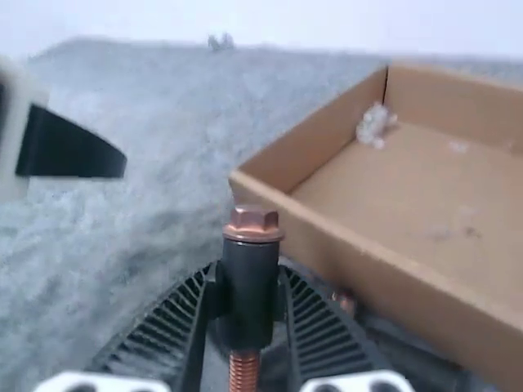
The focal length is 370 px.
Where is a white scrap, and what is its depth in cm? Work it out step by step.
Pixel: (375, 126)
Edge pixels: (366, 144), (386, 107)
Apparent size = √((386 − 366)² + (144 − 107)²) = 42 px
Actual size ≈ 3.0 cm
Distance = focal length × actual size / apparent size = 370 × 3.0 / 42 = 26.4 cm
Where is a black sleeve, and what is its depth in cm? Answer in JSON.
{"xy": [247, 286], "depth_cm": 11.3}
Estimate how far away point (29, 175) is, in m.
0.115
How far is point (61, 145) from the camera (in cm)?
12.3
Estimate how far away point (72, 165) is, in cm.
12.9
